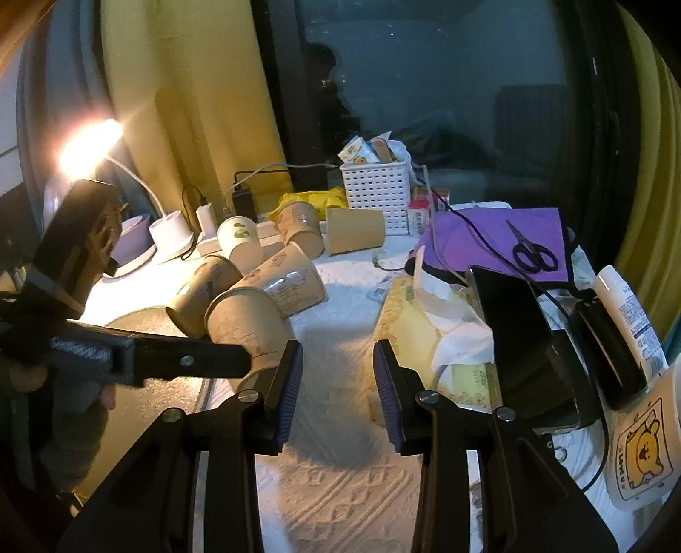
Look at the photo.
Question: Is the camera more than 30 centimeters away from point (442, 149)?
A. Yes
B. No
Answer: A

Question: Is the camera more than 11 centimeters away from point (481, 239)?
A. Yes
B. No
Answer: A

Question: Is the camera more than 20 centimeters away from point (258, 104)?
A. Yes
B. No
Answer: A

Question: Is the camera more than 30 centimeters away from point (196, 126)?
A. No
B. Yes
Answer: B

Question: Is the camera more than 10 centimeters away from point (521, 314)?
A. Yes
B. No
Answer: A

Question: Is the camera more than 8 centimeters away from point (555, 313)?
A. No
B. Yes
Answer: B

